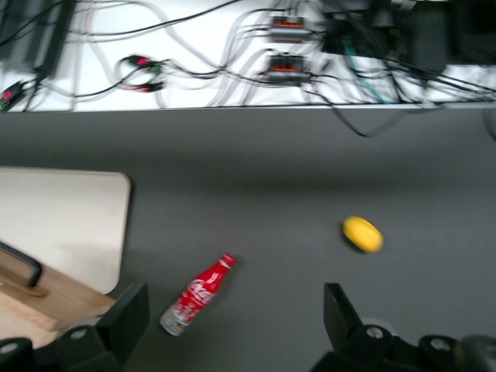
Query: What is the true length of the bottle located at (200, 291), not its size in pixels?
Result: About 7.8 in.
Query: teleop here, will the bottle located at (200, 291) fit between the pads at 1.5 in open?
Result: No.
Query: depth of the bottle located at (200, 291)
Result: About 23.5 in.
Query: Tell me how far into the scene the black handle located at (28, 260) sits, measured from the camera.
Result: About 12.5 in.
